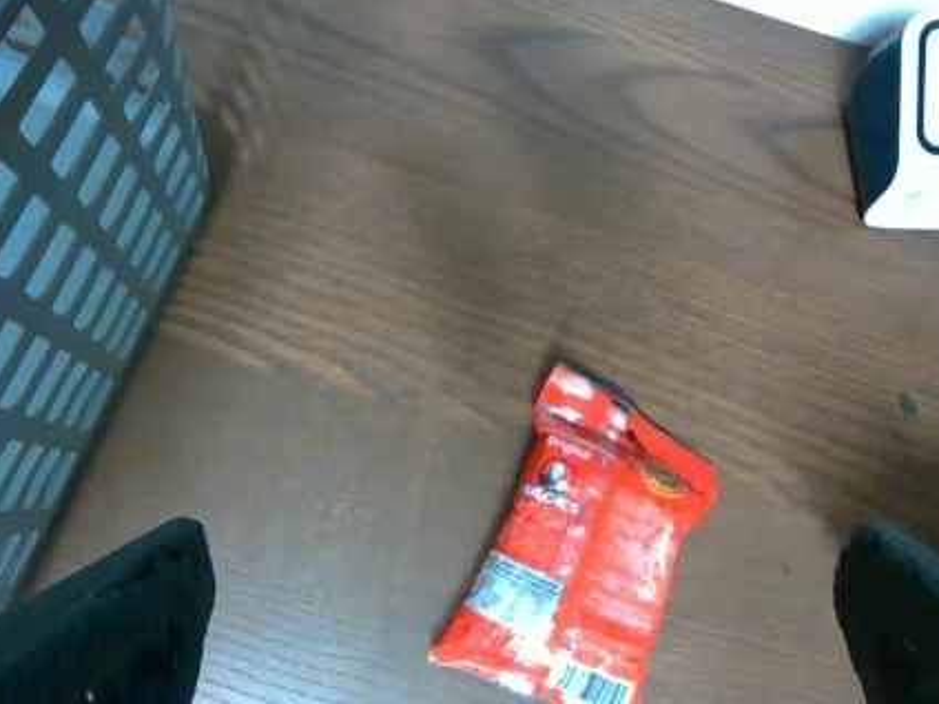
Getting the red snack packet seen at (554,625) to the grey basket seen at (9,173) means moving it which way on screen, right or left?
left
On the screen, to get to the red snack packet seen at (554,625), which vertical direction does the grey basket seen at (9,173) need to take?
down
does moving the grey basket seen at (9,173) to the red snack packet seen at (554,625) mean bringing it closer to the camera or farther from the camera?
farther
